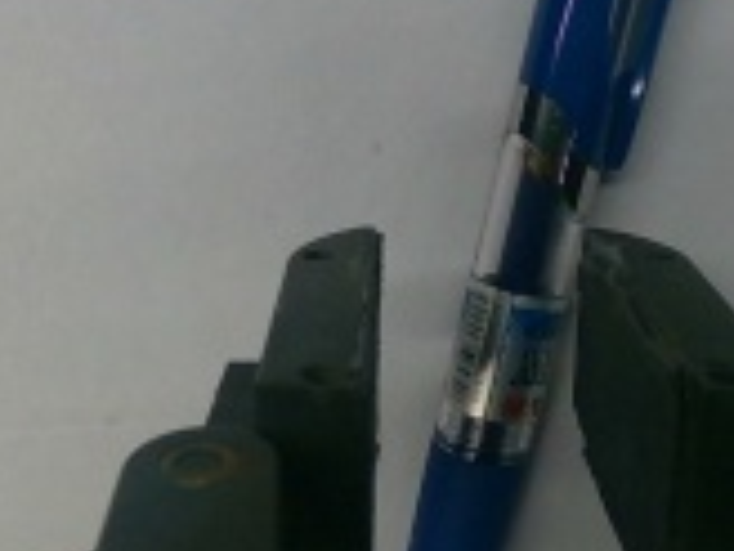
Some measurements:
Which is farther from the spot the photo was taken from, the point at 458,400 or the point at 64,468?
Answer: the point at 64,468
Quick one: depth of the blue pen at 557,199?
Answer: 4.3 inches
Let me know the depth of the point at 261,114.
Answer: 4.9 inches
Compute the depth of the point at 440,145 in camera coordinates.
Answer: 4.7 inches
